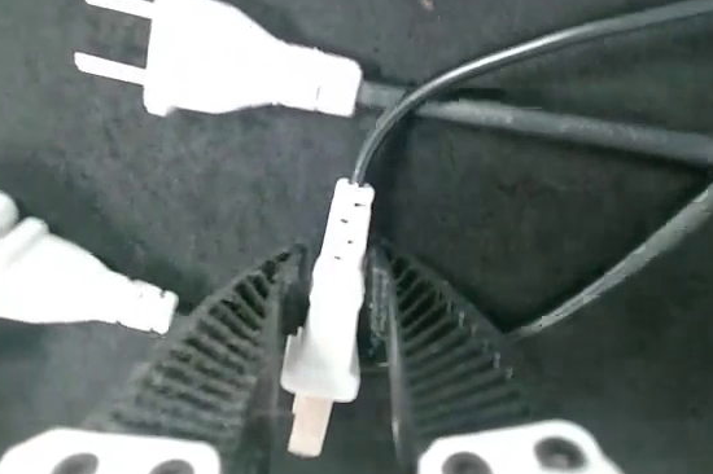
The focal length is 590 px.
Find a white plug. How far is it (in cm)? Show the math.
Pixel: (215, 62)
Endpoints: (217, 113), (218, 2)
Size in the image = sqrt((218 - 217)^2 + (113 - 2)^2) = 111 px
Real size ≈ 2.1 cm
Distance = focal length * real size / size in the image = 590 * 2.1 / 111 = 11.2 cm
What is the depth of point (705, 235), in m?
0.118
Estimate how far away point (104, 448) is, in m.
0.076
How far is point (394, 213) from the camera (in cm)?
12.6
